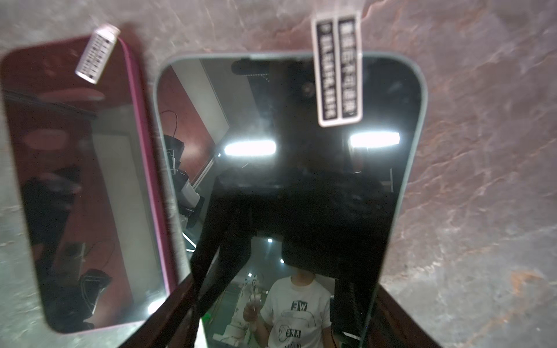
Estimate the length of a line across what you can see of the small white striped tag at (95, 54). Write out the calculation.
Physical size ≈ 3.0 cm
Edge pixels: (84, 79), (110, 24)
Apparent size = sqrt((110 - 84)^2 + (79 - 24)^2) = 61 px
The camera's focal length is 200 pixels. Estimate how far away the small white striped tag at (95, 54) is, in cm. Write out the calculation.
Depth = focal length * physical size / apparent size = 200 * 3.0 / 61 = 9.8 cm
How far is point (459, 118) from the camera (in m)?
0.116
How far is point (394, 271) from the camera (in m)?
0.115
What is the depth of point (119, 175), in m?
0.104
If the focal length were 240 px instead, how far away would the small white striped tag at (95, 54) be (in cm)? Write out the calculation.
Depth = focal length * physical size / apparent size = 240 * 3.0 / 61 = 11.8 cm
